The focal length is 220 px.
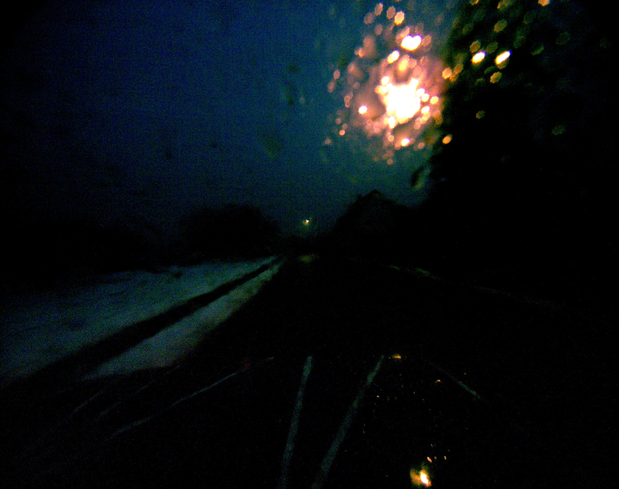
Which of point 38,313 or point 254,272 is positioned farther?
point 254,272

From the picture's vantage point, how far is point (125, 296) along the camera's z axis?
8055 millimetres

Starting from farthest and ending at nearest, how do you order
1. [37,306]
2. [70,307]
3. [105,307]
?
[37,306], [70,307], [105,307]

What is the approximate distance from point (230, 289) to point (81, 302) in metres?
5.61

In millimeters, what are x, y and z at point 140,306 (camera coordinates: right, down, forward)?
(-4488, 1568, 5736)

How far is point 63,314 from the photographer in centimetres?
618

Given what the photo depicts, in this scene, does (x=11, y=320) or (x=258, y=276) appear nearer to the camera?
(x=11, y=320)

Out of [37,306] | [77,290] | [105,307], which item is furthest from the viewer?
[77,290]

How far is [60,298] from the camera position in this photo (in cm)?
1047

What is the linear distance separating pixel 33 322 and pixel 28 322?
404 mm

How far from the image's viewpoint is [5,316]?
7128 mm

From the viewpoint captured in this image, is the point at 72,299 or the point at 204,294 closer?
the point at 204,294

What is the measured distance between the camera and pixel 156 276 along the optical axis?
17.8 meters

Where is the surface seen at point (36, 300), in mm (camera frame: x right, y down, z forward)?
(-13423, 2642, 10626)

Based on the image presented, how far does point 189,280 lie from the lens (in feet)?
35.1

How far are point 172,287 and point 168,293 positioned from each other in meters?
1.65

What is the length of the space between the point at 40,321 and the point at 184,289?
11.0ft

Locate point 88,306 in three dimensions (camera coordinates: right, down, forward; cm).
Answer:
(-733, 196, 715)

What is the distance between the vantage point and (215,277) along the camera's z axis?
437 inches

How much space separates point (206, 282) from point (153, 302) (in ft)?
10.7

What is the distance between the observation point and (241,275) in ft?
37.2

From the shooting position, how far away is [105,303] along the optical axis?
7.18 m

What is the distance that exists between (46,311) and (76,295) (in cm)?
494
